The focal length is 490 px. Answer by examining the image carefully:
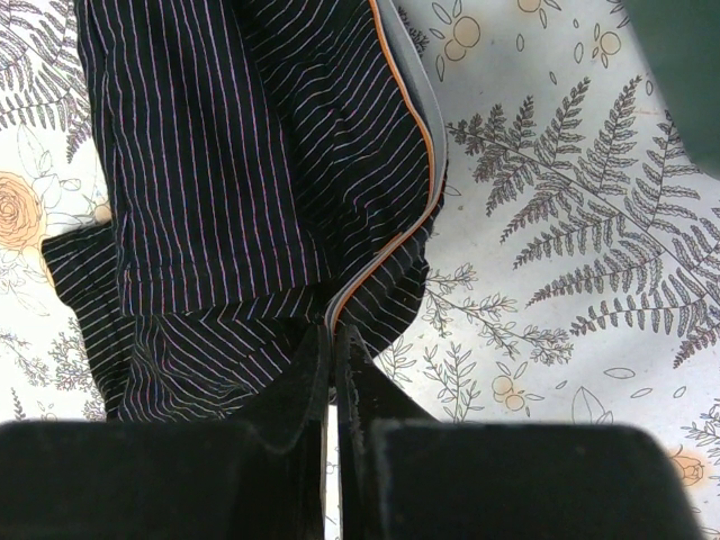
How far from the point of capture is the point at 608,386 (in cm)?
21.9

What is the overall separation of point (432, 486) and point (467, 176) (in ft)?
0.60

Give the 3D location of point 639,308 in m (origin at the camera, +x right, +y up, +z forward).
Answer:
(0.117, -0.016, 0.208)

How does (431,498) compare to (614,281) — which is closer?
(431,498)

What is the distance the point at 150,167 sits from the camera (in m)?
0.17

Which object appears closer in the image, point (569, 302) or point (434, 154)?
point (434, 154)

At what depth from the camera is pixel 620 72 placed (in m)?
0.19

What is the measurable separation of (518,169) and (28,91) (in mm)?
221

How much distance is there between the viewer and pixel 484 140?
0.20 metres

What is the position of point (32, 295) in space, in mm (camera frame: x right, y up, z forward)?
(-171, -13, 244)

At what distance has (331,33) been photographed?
187mm

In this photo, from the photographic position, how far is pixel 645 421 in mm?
220

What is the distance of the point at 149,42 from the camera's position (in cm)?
16.7

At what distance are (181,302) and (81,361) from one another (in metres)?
0.12

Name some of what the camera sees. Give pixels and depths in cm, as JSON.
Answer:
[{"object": "cloth", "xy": [227, 169], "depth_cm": 17.5}]

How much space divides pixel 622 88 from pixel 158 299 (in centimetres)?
19.1

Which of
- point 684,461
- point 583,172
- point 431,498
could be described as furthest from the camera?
point 684,461

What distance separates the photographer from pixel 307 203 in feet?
0.63
